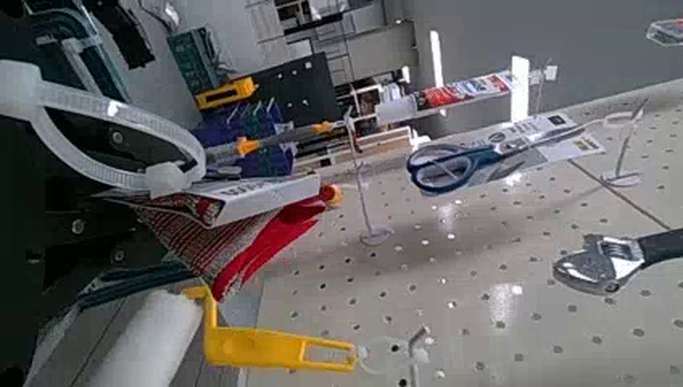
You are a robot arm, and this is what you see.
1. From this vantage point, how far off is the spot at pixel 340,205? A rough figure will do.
0.48 metres
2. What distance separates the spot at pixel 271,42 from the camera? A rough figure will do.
3.58 metres
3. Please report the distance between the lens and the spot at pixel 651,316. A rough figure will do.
0.26 metres
